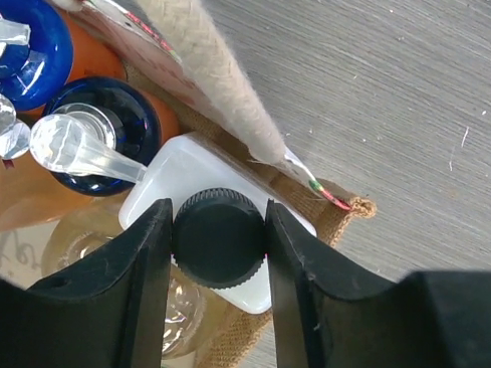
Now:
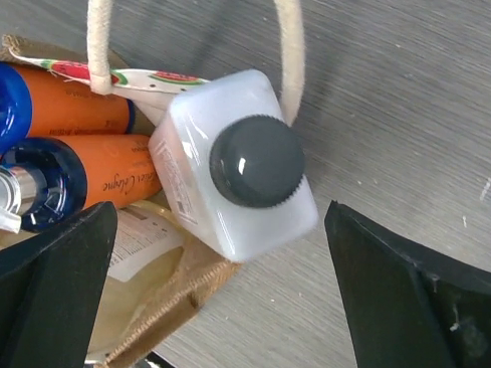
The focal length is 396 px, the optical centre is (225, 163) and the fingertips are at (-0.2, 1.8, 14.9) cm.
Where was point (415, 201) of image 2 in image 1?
[412, 153]
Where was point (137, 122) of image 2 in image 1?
[129, 74]
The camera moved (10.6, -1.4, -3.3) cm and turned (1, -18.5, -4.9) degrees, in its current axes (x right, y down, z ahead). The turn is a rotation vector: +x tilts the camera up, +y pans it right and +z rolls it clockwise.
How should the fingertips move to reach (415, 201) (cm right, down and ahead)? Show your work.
In image 1: (412, 153)
Lens distortion: small
Corrected for the turn = (412, 153) rotated by (-1, 18.5, 4.9) degrees = (604, 185)
Disparity in x = 604 - 415 = 189 px
Pixels from centre = 604 - 225 = 379 px
Depth = (focal length * move right - pixels from centre * move ahead) / disparity = (396 * 10.6 - 379 * (-3.3)) / 189 = (4197.6 - (-1250.7)) / 189 = 5448.3 / 189 = 28.8 cm
Right of the camera = (x - centre x) * depth / focal length = (415 - 225) * 28.8 / 396 = 13.8 cm
Down from the camera = (y - centre y) * depth / focal length = (201 - 163) * 28.8 / 396 = 2.8 cm
From the fingertips = (right, down, depth) - fingertips = (13.8, 2.8, 28.8) - (-0.2, 1.8, 14.9) = (14.0, 1.0, 13.9) cm
Would the fingertips close on that exact spot? no
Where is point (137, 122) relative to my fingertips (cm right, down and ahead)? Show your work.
In image 1: (129, 74)
Lens distortion: small
Corrected for the turn = (129, 74) rotated by (-1, 18.5, 4.9) degrees = (266, 81)
Disparity in x = 266 - 137 = 129 px
Pixels from centre = 266 - 225 = 41 px
Depth = (focal length * move right - pixels from centre * move ahead) / disparity = (396 * 10.6 - 41 * (-3.3)) / 129 = (4197.6 - (-135.3)) / 129 = 4332.9 / 129 = 33.6 cm
Right of the camera = (x - centre x) * depth / focal length = (137 - 225) * 33.6 / 396 = -7.5 cm
Down from the camera = (y - centre y) * depth / focal length = (122 - 163) * 33.6 / 396 = -3.5 cm
From the fingertips = (right, down, depth) - fingertips = (-7.5, -3.5, 33.6) - (-0.2, 1.8, 14.9) = (-7.3, -5.3, 18.7) cm
Would the fingertips close on that exact spot? no
